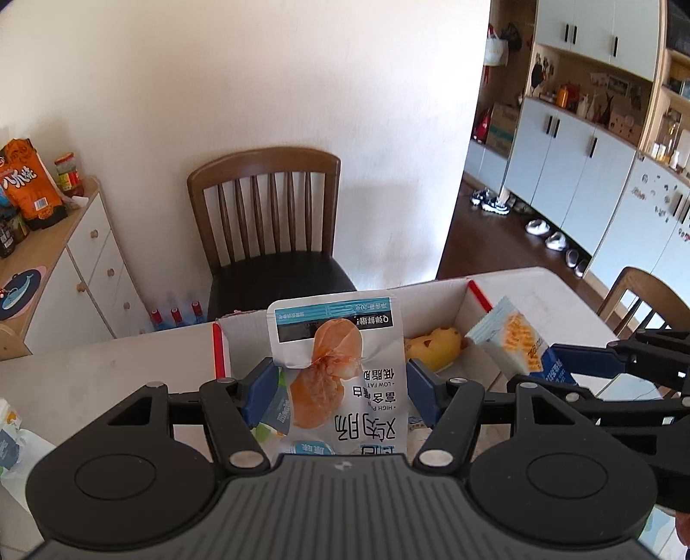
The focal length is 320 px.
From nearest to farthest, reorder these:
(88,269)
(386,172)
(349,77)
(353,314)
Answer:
(353,314)
(88,269)
(349,77)
(386,172)

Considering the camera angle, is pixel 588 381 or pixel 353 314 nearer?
pixel 353 314

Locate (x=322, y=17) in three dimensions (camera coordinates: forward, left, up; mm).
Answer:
(645, 50, 735)

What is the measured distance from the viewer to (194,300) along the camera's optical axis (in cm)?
112.0

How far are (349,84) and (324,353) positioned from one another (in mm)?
914

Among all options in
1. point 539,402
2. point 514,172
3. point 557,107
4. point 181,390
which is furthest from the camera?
point 514,172

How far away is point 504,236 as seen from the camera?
212.5 cm

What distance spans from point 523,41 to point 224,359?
3112 mm

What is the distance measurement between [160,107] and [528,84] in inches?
93.18

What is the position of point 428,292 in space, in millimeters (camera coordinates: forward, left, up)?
(332, -92, -5)

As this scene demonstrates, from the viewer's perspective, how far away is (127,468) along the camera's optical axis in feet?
0.157

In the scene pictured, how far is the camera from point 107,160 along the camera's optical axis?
0.691 m

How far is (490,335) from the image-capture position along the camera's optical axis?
167 millimetres

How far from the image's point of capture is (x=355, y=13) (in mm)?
658

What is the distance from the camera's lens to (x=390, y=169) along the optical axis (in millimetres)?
1058

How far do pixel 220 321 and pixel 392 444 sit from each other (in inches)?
7.91

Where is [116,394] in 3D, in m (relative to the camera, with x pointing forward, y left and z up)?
(0.312, 0.278, -0.132)

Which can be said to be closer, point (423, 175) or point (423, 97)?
point (423, 97)

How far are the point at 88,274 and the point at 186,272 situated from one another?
430 mm

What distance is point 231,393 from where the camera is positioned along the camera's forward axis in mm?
99

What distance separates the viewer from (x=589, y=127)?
4.544 feet

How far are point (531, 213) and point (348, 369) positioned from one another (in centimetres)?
263.2

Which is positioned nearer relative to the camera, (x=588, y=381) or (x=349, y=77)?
(x=588, y=381)
